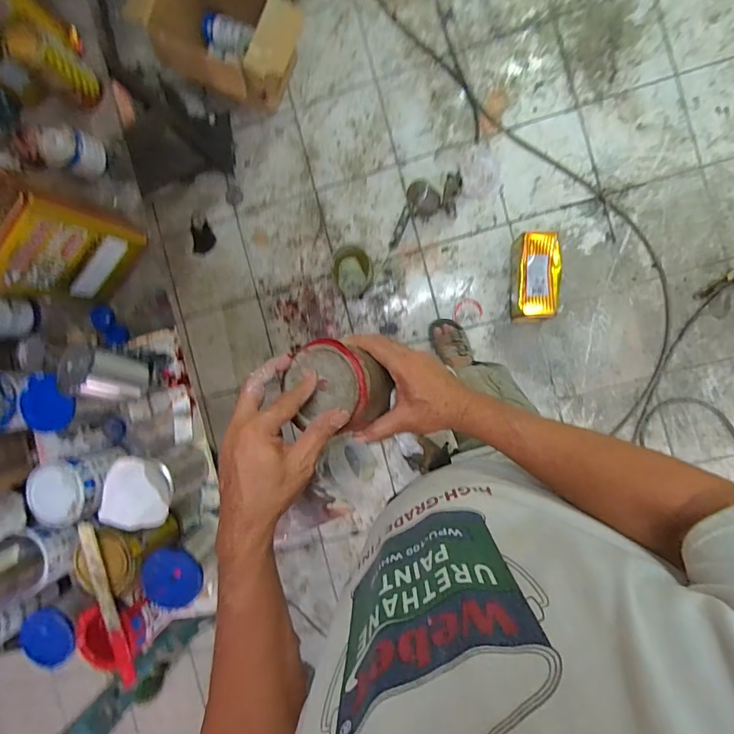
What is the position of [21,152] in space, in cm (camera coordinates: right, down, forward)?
(-67.1, -42.0, 79.5)

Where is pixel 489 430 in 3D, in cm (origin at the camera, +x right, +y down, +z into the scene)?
(12.7, 6.4, 42.3)

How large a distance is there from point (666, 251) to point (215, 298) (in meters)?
1.491

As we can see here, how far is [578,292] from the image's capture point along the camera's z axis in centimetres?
130.3

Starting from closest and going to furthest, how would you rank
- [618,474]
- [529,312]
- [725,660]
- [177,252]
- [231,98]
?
[725,660], [618,474], [529,312], [231,98], [177,252]

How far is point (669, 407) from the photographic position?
1274 mm

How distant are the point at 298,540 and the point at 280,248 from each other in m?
1.028

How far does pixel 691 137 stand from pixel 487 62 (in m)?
0.671

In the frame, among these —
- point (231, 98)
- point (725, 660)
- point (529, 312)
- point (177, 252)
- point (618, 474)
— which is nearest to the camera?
point (725, 660)

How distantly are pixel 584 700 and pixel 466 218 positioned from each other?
4.385ft

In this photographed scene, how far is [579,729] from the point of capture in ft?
0.573

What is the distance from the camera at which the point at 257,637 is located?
355 millimetres

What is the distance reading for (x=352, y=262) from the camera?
1311mm

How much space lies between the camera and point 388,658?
0.860ft

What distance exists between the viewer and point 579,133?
1274 mm

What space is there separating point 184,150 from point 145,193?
0.664ft

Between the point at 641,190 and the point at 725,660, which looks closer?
the point at 725,660

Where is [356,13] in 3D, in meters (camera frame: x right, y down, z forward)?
(-0.033, -1.192, 1.339)

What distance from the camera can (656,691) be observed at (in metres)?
0.175

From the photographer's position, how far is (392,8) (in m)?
1.324

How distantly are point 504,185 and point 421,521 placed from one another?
1.244 m

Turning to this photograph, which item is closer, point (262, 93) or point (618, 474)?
point (618, 474)
